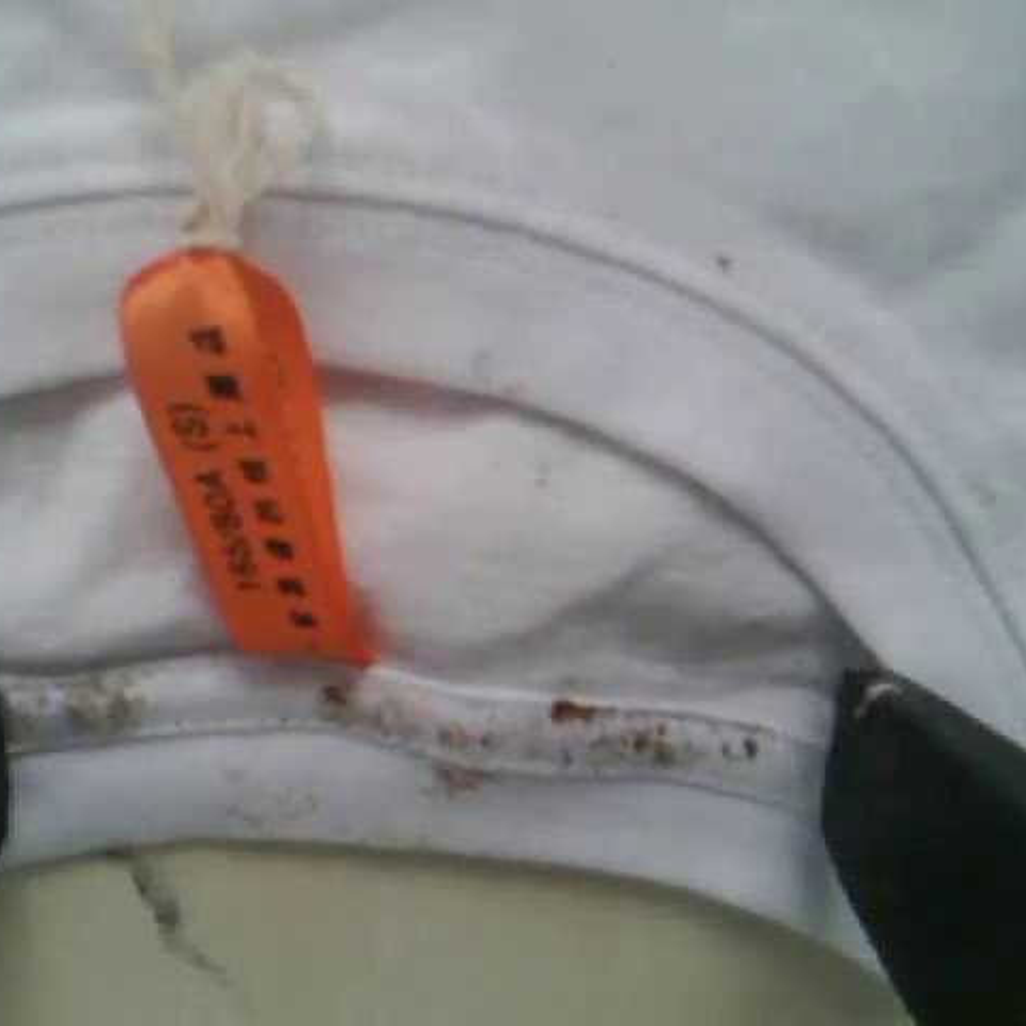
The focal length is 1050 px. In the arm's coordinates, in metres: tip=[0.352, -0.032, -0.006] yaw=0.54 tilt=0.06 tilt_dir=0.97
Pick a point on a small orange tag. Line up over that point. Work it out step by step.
Small orange tag: at (234, 462)
Where the gripper would land: (421, 719)
Offset right in the picture ≈ -0.019 m
Offset up in the picture ≈ 0.036 m
Picture right, in the arm's axes = (cos(yaw), sin(yaw)) = (cos(0.54), sin(0.54)) = (0.858, 0.514)
Picture up, in the arm's axes = (-sin(yaw), cos(yaw)) = (-0.514, 0.858)
Move = offset right × picture right + offset up × picture up = -0.019 × (0.858, 0.514) + 0.036 × (-0.514, 0.858) = (-0.035, 0.021) m
New position = tip + move = (0.352, -0.032) + (-0.035, 0.021) = (0.317, -0.011) m
Length of the move = √((-0.035)² + 0.021²) = 0.041 m
Lined up to begin with (within 0.02 m)? 0.041 ≥ 0.02, so no
